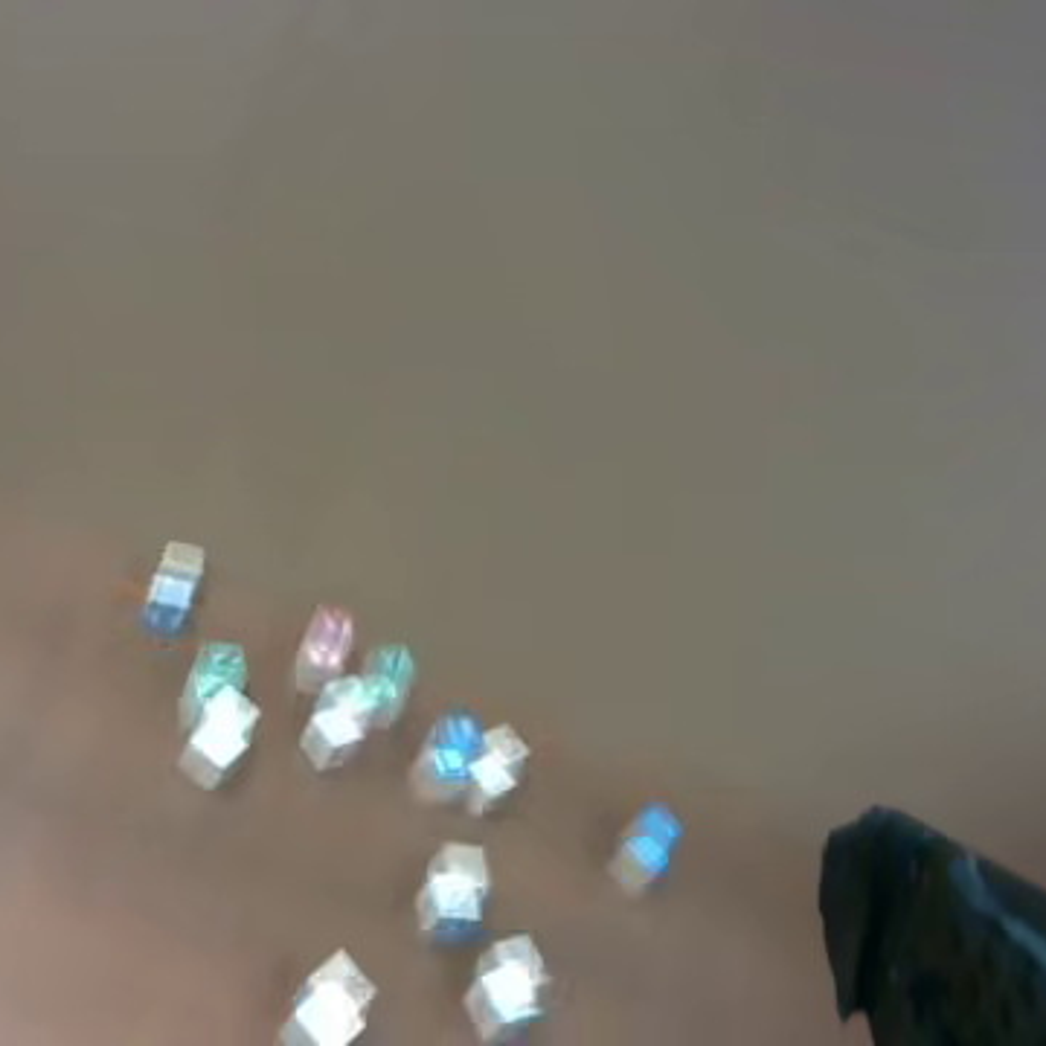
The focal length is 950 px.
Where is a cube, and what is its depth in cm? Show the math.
Location: (652, 841)
Edges: (628, 891), (665, 809)
Size in pixels = √((665 - 628)² + (891 - 809)²) = 90 px
True size ≈ 6.8 cm
Distance from the camera = focal length × true size / size in pixels = 950 × 6.8 / 90 = 71.8 cm
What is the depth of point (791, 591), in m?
0.698
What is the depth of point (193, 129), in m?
0.556
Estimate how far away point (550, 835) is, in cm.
70.7
